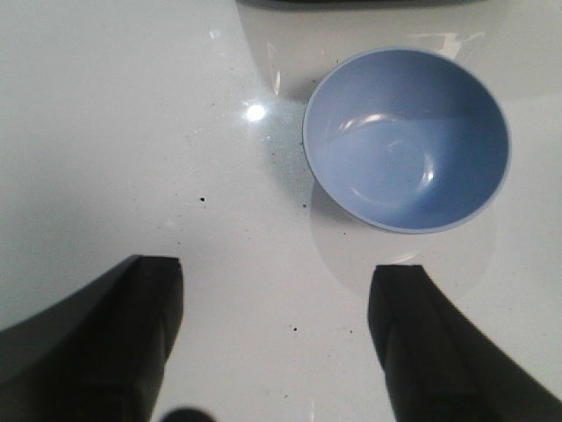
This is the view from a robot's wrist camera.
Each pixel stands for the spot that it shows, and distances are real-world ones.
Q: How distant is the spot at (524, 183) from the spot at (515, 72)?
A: Around 0.098 m, point to point.
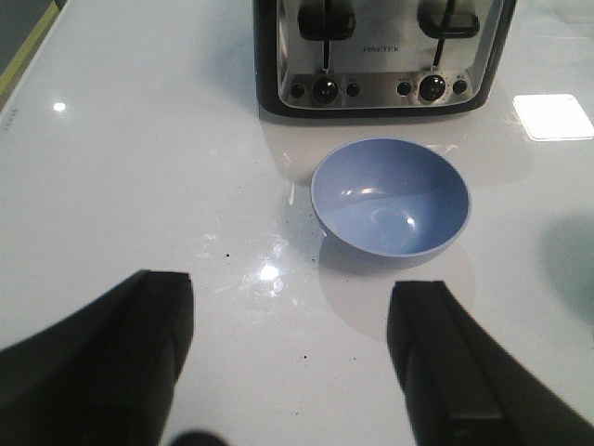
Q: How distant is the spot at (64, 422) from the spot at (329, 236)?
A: Around 0.309 m, point to point.
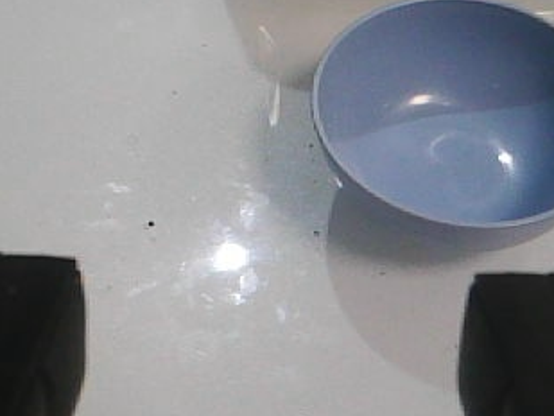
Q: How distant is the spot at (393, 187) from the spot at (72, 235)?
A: Around 0.152 m, point to point.
